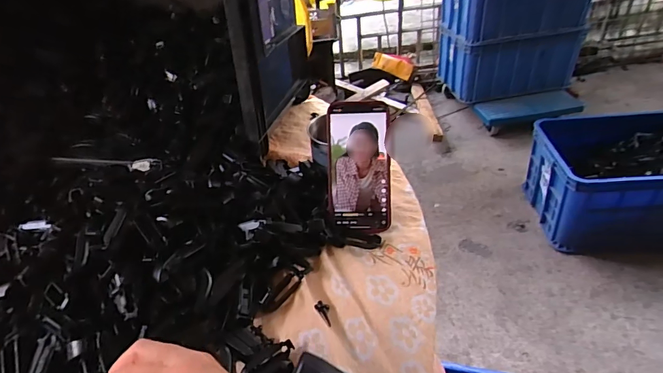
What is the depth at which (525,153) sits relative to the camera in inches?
80.37

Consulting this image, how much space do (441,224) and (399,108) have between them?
3.184 feet

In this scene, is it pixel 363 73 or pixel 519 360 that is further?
pixel 363 73

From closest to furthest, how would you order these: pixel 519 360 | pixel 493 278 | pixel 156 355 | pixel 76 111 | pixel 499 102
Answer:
pixel 156 355 < pixel 76 111 < pixel 519 360 < pixel 493 278 < pixel 499 102

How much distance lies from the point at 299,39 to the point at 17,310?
574 mm

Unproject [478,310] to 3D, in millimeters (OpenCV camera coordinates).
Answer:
(490, 415, 1397)

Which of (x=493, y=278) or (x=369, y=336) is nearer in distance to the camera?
(x=369, y=336)

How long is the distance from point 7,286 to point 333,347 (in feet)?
1.153

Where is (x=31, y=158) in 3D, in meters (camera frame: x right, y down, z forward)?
(-0.466, -0.044, 0.618)

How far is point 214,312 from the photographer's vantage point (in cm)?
40.6

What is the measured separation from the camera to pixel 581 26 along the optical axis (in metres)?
2.057

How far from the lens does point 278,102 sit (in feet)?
2.195

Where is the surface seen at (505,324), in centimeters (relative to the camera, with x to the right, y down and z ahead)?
(56.0, 44.5, 135.3)

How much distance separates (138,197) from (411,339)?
1.118 feet

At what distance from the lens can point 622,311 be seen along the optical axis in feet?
4.597

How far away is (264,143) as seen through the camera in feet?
1.931

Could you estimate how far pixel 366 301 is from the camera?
1.437 feet

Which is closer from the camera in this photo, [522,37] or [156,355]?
[156,355]

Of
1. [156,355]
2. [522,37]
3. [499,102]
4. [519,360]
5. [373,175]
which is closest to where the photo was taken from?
[156,355]

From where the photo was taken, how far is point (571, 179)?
144.9 centimetres

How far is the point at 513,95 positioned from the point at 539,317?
1.212 meters

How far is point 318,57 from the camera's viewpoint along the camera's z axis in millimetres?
2369

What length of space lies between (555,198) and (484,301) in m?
0.515
